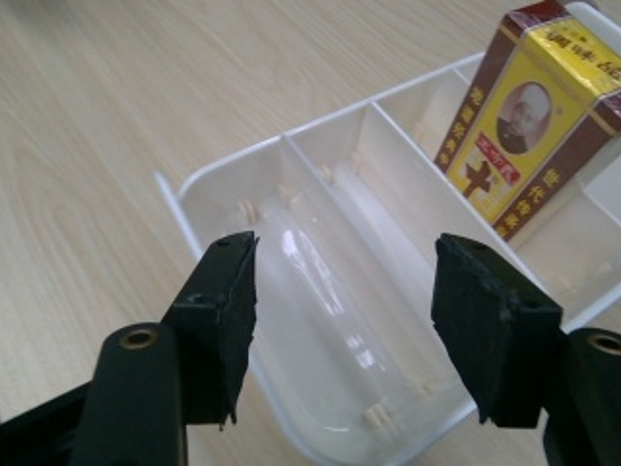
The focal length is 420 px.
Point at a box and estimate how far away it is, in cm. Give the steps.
Pixel: (559, 103)
Edges: (485, 58), (592, 174)
Size in pixels = √((592 − 485)² + (174 − 58)²) = 158 px
Real size ≈ 6.0 cm
Distance from the camera = focal length × real size ÷ size in pixels = 420 × 6.0 ÷ 158 = 15.9 cm
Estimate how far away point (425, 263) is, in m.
0.238
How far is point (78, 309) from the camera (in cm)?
21.6
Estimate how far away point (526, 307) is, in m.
0.068
